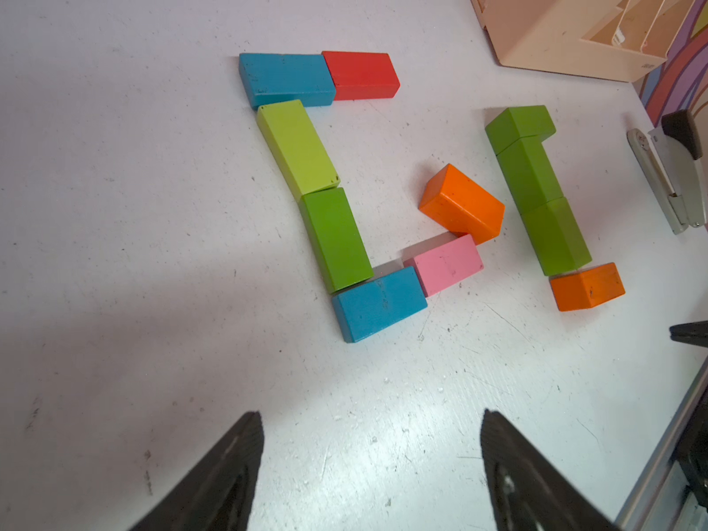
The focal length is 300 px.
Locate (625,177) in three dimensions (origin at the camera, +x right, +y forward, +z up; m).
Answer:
(0.367, 0.379, 0.112)

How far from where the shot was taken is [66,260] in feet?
0.49

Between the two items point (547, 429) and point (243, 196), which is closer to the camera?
point (243, 196)

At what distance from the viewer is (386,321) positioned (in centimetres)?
18.7

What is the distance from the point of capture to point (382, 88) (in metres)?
0.24

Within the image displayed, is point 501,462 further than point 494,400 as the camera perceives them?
No

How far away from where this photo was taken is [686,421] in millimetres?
305

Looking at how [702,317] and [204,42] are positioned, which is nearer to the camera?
[204,42]

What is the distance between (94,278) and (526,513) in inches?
7.65

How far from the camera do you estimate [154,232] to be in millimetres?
167

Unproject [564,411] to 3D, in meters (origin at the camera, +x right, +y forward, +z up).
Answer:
(0.180, 0.245, -0.116)

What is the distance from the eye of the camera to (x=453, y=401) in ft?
0.68

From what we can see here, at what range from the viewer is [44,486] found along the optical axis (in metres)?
0.13

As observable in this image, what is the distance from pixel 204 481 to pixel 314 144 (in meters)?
0.18

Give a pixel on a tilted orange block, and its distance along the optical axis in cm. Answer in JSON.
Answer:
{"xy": [462, 205], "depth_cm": 21.7}

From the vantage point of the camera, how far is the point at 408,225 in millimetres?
230

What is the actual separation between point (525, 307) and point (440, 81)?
215 mm

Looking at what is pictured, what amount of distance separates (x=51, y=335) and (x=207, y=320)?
0.06 m
